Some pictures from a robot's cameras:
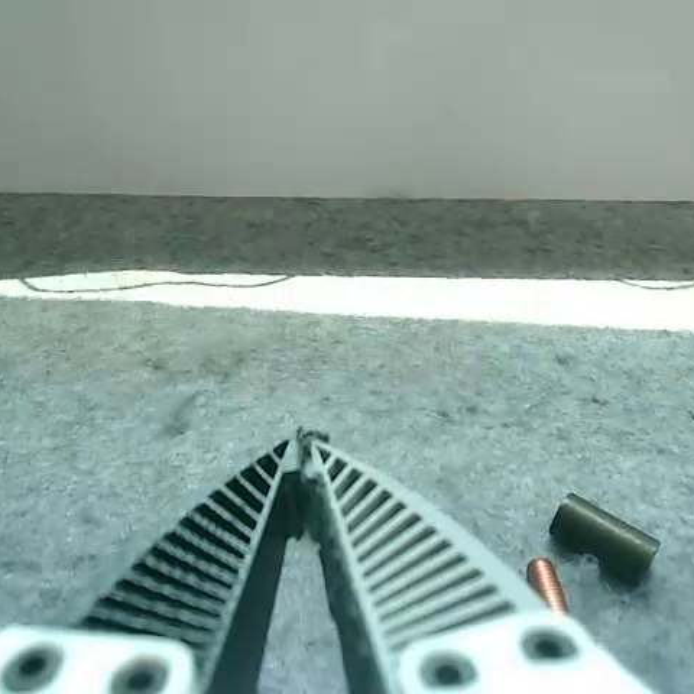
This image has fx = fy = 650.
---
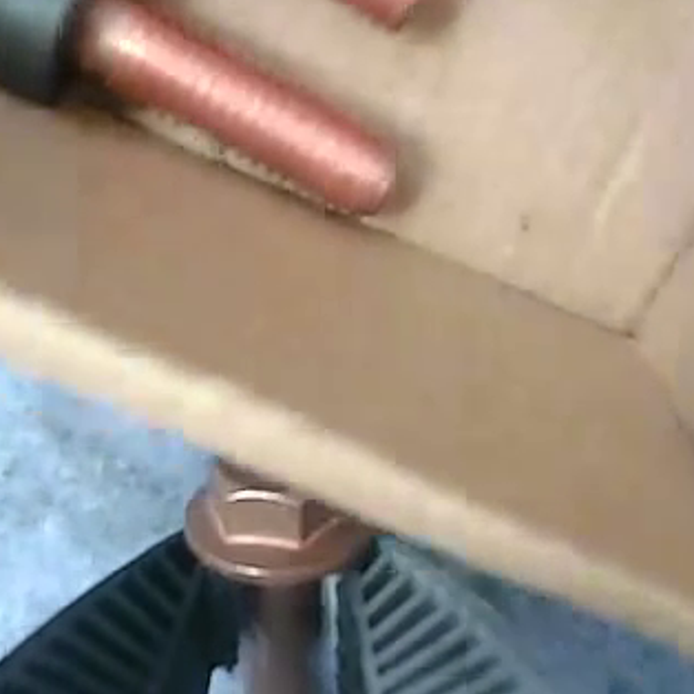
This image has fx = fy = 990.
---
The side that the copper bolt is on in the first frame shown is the right.
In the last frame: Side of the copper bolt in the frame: left.
